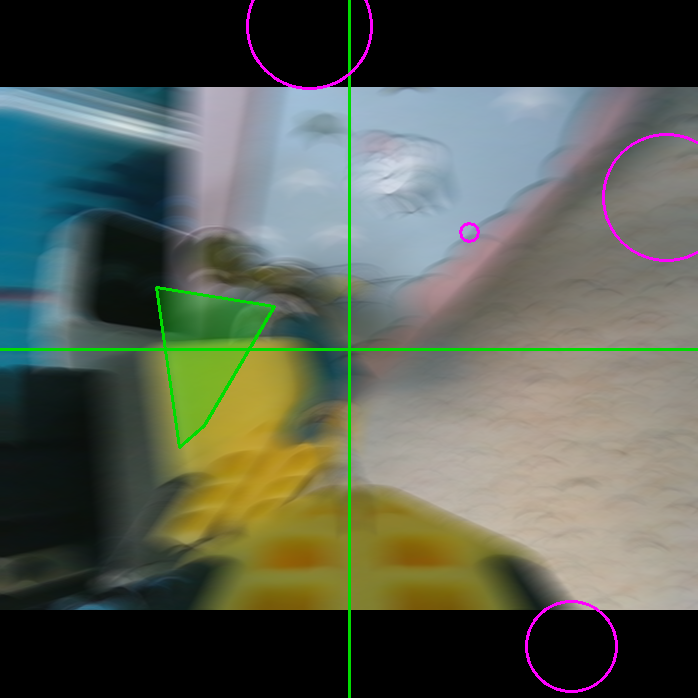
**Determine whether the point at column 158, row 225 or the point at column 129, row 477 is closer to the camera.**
The point at column 129, row 477.

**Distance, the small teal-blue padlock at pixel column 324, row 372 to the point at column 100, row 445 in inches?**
3.2in.

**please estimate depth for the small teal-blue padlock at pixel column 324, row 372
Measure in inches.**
4.0in.

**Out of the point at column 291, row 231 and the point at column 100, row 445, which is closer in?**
The point at column 291, row 231.

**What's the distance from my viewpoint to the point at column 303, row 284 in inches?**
4.5in.

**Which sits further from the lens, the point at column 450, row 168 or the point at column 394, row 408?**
The point at column 394, row 408.

